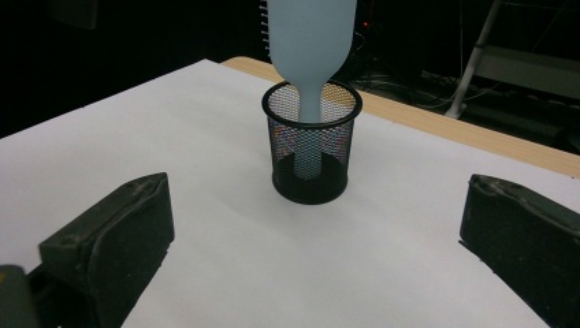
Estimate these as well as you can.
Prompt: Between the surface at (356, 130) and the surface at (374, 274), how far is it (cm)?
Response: Looks like 21.0 cm.

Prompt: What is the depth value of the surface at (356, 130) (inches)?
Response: 15.8 in, roughly.

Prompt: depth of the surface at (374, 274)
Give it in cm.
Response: About 24.1 cm from the camera.

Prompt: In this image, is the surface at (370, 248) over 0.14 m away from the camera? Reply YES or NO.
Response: YES

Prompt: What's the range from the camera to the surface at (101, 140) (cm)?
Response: About 39.0 cm from the camera.

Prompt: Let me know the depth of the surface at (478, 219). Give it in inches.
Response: Estimated at 3.1 in.

